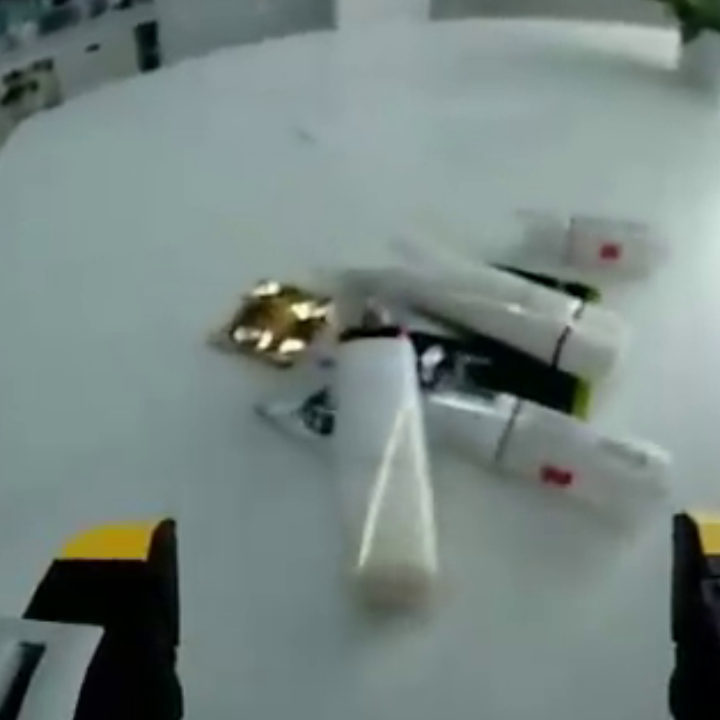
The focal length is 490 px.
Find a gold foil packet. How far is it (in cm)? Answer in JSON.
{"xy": [280, 317], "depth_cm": 30.1}
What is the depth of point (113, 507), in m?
0.204
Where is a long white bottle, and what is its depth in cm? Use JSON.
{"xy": [377, 448], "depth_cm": 19.6}
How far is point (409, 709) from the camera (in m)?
0.147
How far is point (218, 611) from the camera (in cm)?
17.4
